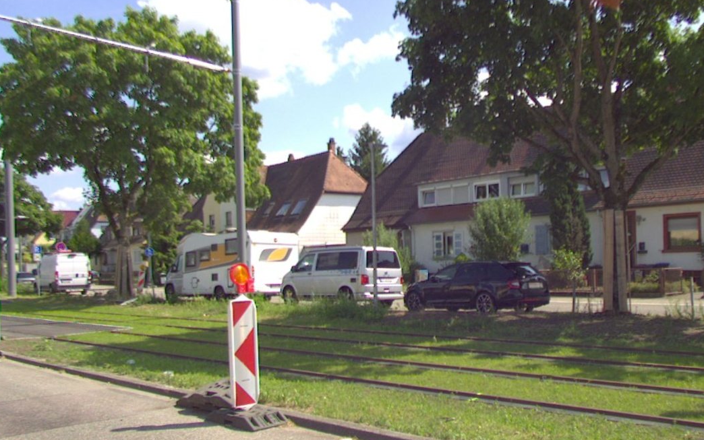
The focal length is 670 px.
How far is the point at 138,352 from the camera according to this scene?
1370 cm

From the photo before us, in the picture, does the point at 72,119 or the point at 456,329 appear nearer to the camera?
the point at 456,329

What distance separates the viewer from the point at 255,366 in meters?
11.0

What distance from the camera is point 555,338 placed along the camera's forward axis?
42.1 feet

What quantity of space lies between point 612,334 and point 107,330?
44.9 feet

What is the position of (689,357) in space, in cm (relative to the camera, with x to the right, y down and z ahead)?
(521, 205, 991)

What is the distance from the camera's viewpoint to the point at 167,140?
28.4m

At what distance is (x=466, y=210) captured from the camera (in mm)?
35516

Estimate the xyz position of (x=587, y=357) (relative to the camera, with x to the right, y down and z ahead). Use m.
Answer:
(3.78, 2.14, 10.41)

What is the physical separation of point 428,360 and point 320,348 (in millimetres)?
2881

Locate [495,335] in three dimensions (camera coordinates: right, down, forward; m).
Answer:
(2.98, 2.32, 13.61)

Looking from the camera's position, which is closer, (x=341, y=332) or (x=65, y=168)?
(x=341, y=332)

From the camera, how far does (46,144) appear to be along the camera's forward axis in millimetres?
29219

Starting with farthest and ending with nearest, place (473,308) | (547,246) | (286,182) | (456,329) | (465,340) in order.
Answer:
(286,182)
(547,246)
(473,308)
(456,329)
(465,340)

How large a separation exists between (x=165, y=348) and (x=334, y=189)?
3460 cm

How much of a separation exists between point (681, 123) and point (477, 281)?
6663 millimetres

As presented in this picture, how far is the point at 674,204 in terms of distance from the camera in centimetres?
2641

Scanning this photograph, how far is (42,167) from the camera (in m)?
33.7

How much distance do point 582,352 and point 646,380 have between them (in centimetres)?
277

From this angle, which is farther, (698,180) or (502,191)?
(502,191)

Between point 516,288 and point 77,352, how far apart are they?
1014cm

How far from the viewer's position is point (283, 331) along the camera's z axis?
1689 cm

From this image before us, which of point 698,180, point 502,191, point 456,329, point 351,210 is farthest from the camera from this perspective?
point 351,210
